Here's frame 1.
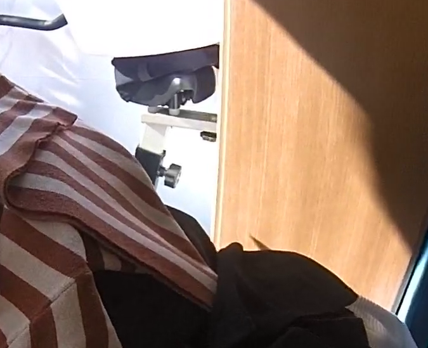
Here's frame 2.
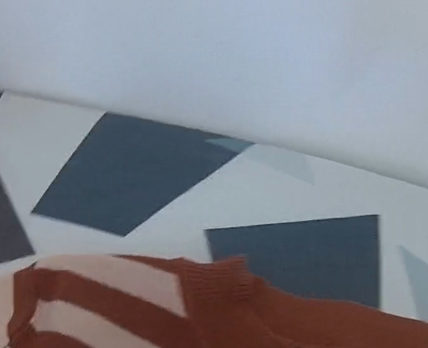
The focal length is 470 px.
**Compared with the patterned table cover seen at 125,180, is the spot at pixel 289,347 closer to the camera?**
Yes

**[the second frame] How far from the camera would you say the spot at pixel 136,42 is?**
12.8 inches

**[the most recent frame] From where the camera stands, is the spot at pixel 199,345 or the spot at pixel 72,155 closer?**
The spot at pixel 199,345

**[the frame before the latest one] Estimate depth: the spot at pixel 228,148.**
25.8 inches

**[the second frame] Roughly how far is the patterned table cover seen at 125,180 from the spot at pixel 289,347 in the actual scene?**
6.0 inches

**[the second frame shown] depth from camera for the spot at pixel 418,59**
10.9 inches

